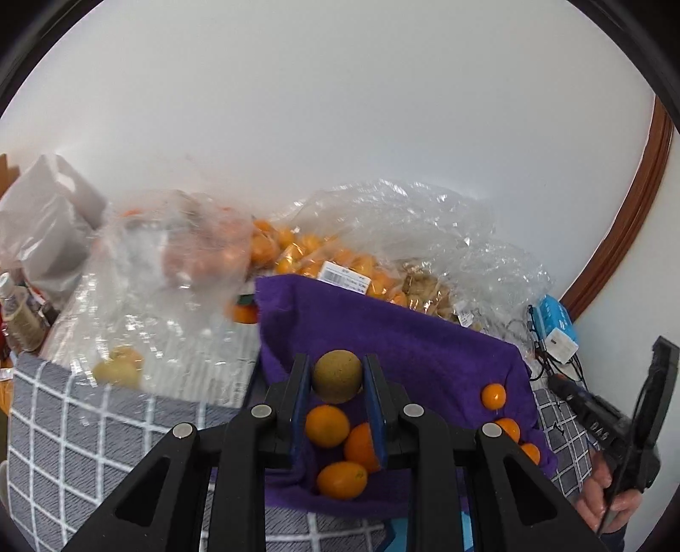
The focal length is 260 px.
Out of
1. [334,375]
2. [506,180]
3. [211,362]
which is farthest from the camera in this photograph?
[506,180]

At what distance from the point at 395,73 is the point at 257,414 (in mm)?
363

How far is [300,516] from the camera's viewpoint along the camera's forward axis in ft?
0.46

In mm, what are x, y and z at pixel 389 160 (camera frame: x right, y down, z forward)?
(73, -179, 314)

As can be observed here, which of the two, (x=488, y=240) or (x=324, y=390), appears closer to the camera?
(x=324, y=390)

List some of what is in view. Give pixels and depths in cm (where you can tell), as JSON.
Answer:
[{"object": "yellow fruit", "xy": [117, 370], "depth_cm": 15.8}, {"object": "grey checked cloth", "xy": [85, 425]}, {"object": "purple towel", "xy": [408, 344], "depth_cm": 28.9}, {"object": "round brown-green fruit", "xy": [337, 376], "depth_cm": 10.7}]

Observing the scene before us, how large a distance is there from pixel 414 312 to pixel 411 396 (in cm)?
9.4

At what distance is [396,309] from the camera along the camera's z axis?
11.11 inches

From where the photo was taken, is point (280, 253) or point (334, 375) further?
point (280, 253)

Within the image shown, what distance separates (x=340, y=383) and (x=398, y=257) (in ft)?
0.87

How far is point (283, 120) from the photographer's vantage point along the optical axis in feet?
0.89

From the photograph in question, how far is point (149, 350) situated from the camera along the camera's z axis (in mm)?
181

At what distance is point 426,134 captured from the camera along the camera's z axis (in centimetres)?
28.7

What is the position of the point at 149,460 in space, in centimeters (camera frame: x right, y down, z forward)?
(-5.2, 4.7, 4.8)

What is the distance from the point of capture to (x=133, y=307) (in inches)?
7.08

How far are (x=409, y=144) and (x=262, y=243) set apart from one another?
232 millimetres

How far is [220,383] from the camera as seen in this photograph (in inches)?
7.69

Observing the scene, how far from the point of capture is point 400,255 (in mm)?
344
